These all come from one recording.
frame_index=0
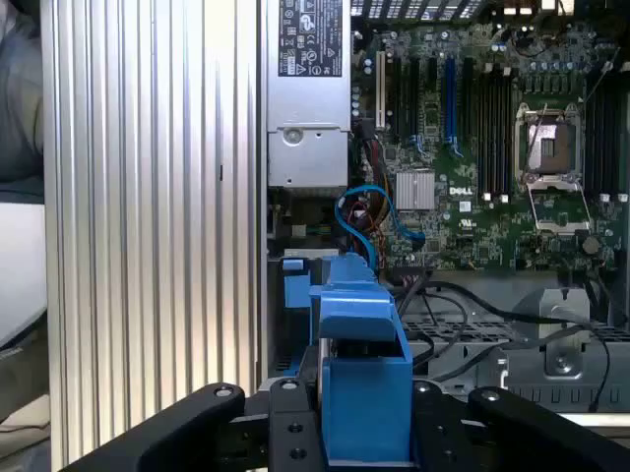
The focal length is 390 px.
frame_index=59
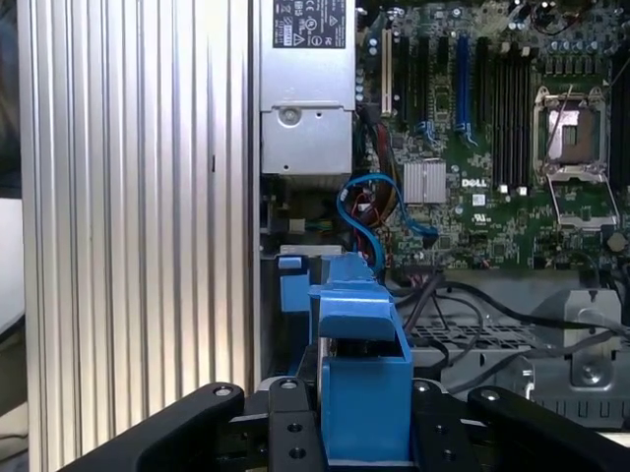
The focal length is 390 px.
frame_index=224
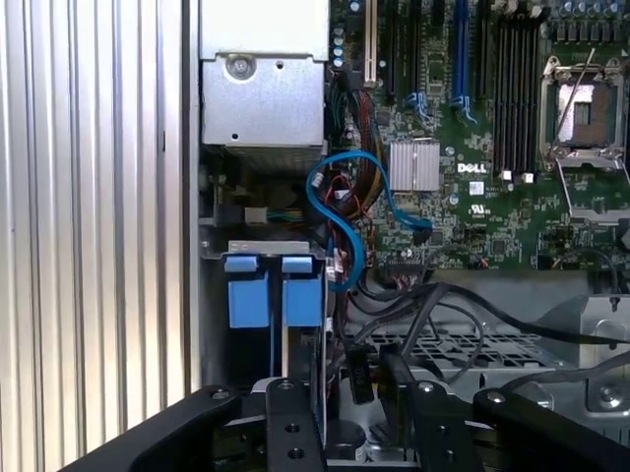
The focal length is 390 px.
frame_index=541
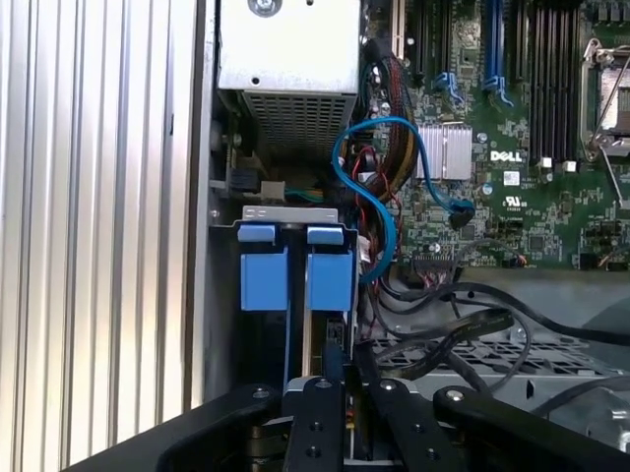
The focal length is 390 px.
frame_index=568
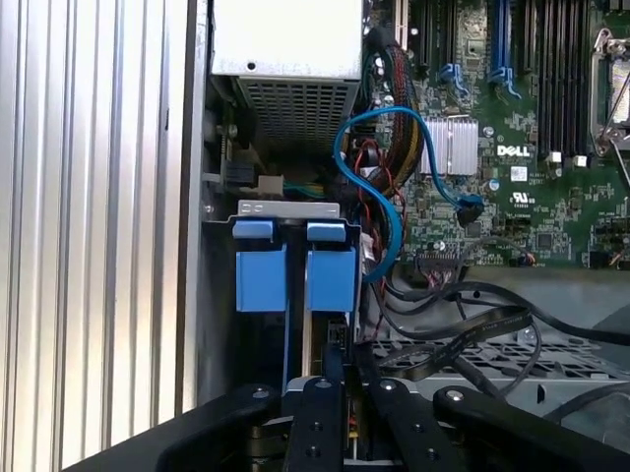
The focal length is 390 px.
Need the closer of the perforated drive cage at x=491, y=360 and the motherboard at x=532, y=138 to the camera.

perforated drive cage

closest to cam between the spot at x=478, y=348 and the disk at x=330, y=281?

disk at x=330, y=281

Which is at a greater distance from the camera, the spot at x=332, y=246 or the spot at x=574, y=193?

spot at x=574, y=193

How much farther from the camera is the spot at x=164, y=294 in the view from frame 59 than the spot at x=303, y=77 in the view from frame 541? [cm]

25.8

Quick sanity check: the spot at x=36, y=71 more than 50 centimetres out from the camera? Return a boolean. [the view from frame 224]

False

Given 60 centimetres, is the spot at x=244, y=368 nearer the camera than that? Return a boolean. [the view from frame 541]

True

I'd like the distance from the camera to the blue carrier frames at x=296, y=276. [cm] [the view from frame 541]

19.1

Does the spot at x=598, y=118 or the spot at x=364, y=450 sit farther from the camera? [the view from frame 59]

spot at x=598, y=118

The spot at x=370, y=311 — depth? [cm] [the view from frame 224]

36.3

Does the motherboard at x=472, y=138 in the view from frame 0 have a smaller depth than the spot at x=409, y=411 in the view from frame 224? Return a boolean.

False

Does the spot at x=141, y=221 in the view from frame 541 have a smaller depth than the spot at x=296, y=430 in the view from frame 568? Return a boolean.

False

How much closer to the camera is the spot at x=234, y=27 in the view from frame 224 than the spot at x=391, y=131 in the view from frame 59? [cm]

21.3

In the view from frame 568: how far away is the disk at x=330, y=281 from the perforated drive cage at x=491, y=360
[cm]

16.3

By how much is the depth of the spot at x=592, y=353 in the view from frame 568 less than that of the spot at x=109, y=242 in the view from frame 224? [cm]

7.3

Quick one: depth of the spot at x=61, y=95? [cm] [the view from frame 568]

31.2

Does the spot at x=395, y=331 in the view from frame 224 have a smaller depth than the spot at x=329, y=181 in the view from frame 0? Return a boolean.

False

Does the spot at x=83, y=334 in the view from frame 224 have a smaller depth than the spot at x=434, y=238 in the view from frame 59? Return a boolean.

True

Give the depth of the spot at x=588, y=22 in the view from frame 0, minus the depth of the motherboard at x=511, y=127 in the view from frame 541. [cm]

12.5

